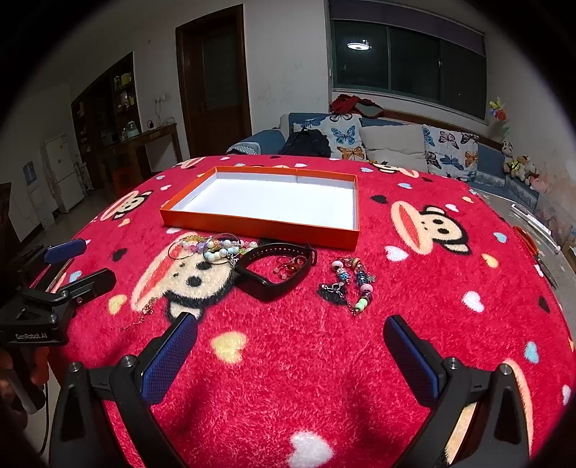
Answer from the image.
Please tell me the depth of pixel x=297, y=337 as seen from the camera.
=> 176 millimeters
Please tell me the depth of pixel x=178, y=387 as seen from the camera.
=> 136 millimeters
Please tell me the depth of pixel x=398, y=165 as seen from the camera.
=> 1511 millimeters
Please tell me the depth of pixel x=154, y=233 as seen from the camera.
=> 313 millimeters
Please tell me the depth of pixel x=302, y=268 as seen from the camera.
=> 225 millimeters
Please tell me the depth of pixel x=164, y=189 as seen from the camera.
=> 474 millimeters
